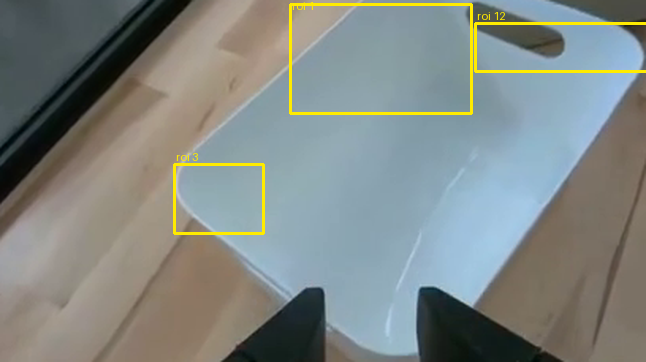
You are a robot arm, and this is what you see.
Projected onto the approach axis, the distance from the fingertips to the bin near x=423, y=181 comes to 20.0 cm.
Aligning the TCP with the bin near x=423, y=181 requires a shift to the right.
